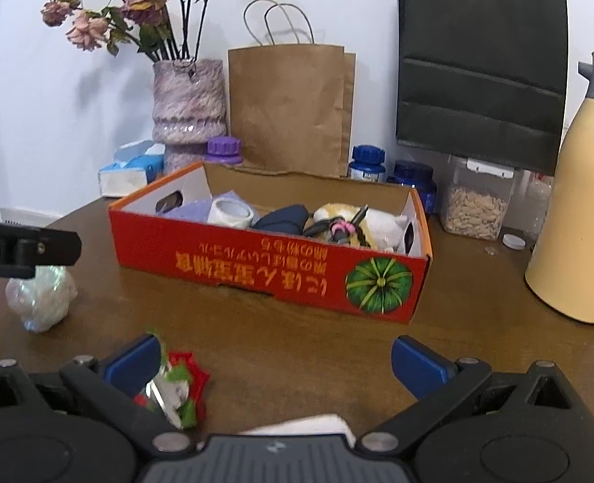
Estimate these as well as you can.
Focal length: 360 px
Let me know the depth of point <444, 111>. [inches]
Estimated at 17.4 in.

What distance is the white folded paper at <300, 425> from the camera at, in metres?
The depth is 0.198 m.

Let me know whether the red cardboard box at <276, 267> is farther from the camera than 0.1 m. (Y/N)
Y

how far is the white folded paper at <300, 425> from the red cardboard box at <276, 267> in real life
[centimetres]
That's roughly 15.1 cm.

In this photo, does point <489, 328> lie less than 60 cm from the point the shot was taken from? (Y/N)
Y

